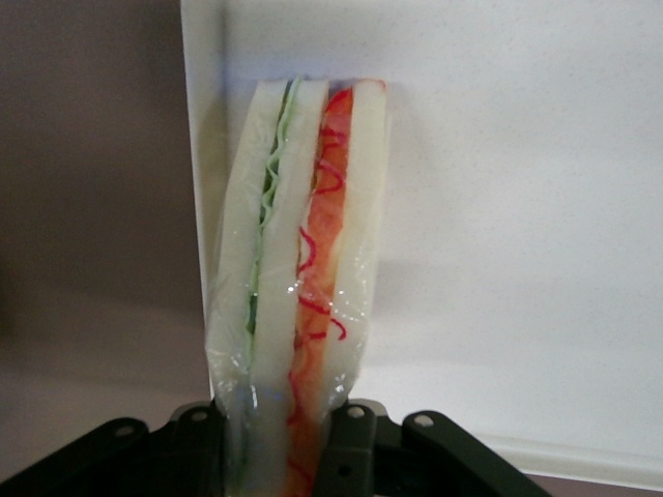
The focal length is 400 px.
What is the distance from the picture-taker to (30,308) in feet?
0.75

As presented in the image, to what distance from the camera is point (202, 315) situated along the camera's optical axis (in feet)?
0.72

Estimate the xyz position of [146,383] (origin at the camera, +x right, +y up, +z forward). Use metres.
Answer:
(-0.121, -0.083, 0.257)

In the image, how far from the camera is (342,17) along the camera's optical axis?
0.14 m

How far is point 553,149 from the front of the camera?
0.513 ft

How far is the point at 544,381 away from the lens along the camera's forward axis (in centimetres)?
22.8

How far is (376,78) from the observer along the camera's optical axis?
0.480 ft

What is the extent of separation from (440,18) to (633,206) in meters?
0.11

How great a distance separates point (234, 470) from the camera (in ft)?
0.38

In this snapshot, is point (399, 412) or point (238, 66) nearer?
point (238, 66)

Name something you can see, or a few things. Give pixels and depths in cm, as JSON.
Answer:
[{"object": "plastic-wrapped white-bread sandwich", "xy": [295, 280], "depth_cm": 12.5}]

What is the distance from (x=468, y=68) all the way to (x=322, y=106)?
5.4 centimetres

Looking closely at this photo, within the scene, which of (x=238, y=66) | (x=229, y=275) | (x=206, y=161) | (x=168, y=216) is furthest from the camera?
(x=168, y=216)

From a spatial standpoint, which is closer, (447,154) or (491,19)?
(491,19)

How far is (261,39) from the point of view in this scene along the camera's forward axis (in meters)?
0.14

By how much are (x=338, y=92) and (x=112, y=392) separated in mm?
244

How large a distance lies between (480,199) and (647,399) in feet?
0.56

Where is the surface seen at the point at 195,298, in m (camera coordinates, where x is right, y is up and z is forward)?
(-0.074, -0.024, 0.215)
